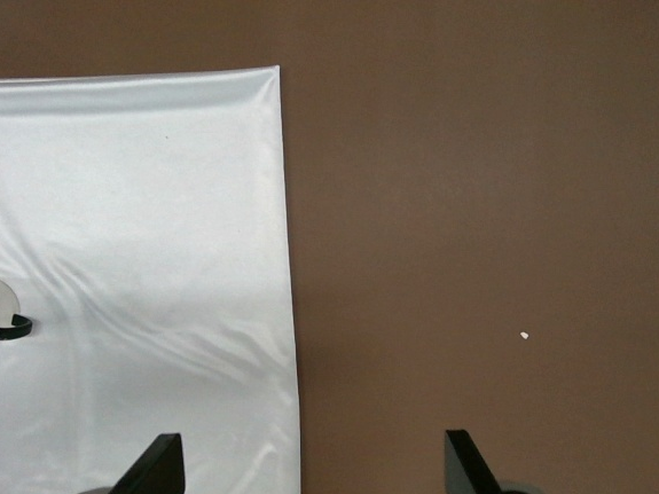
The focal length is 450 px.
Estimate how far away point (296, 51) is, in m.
0.550
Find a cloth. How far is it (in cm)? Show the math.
Pixel: (131, 191)
Edges: (21, 308), (291, 308)
Apparent size = 291 - 21 = 270 px
True size: about 36.4 cm
Depth = focal length * true size / apparent size = 450 * 36.4 / 270 = 60.7 cm
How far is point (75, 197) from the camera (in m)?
0.572
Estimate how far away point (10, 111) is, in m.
0.563
